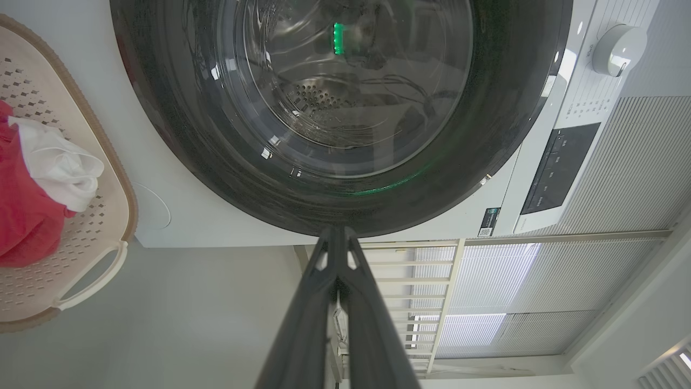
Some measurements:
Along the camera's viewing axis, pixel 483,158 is 33.9 centimetres out.
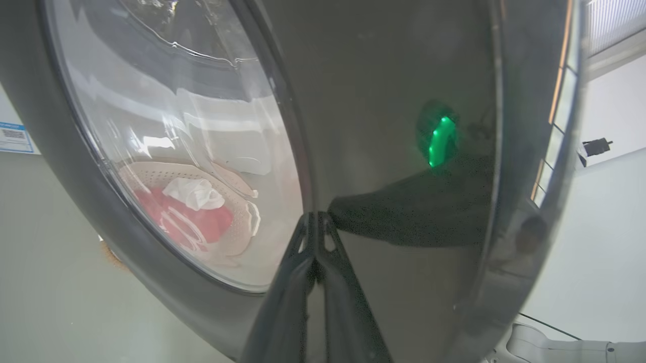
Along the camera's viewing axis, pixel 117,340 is 45.2 centimetres out.
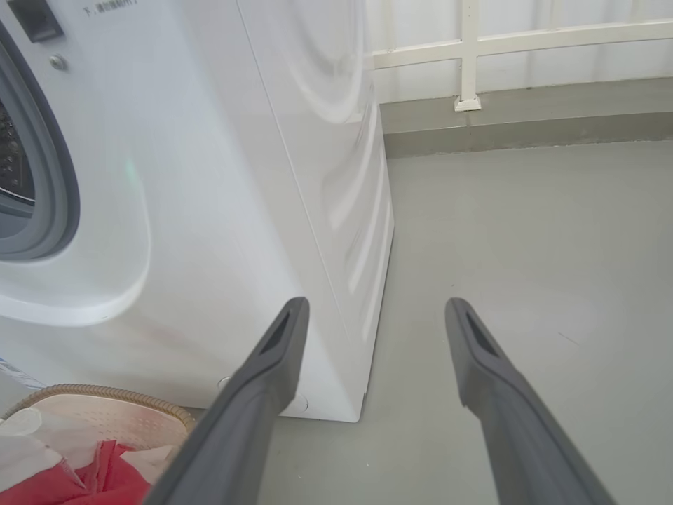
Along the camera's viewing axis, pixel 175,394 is 46.4 centimetres out.
